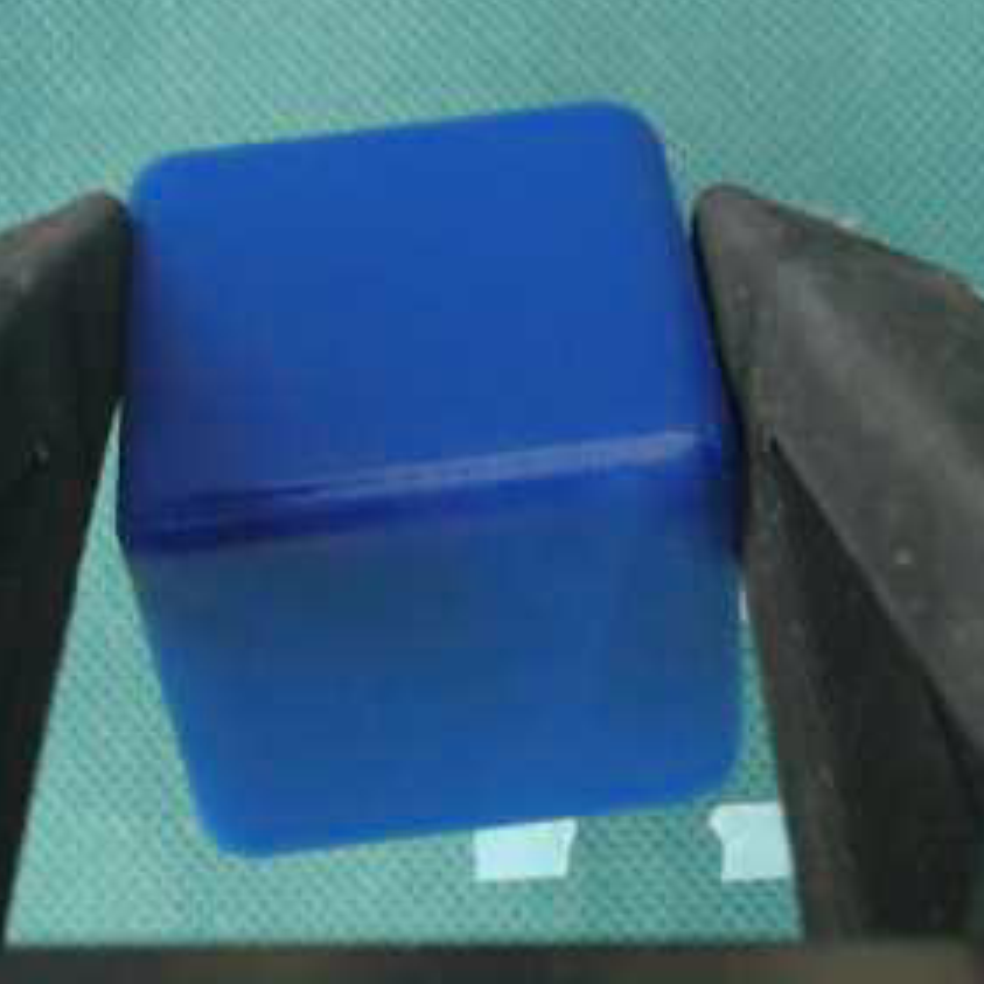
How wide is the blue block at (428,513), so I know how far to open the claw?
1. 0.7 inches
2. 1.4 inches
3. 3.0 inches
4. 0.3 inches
2

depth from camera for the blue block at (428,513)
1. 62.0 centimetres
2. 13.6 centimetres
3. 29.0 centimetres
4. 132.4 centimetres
2

